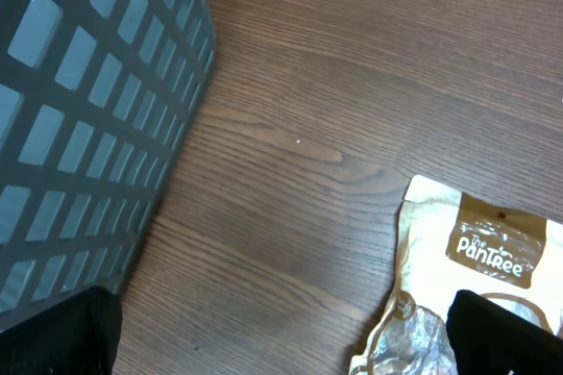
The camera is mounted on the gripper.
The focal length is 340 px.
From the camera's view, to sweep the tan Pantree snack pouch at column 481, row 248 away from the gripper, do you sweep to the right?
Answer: yes
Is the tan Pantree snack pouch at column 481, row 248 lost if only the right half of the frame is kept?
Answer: no
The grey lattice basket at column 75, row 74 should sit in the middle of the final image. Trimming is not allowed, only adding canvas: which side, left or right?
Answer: left
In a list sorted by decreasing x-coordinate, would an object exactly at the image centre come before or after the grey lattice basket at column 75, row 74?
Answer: before
